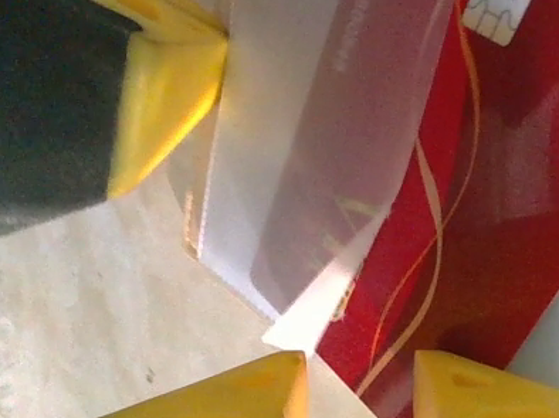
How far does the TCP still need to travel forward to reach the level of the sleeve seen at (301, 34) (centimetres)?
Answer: 4.0 centimetres
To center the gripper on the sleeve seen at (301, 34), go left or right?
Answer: left
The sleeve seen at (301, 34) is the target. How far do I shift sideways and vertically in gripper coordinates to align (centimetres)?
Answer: left 1.1 centimetres and up 4.9 centimetres
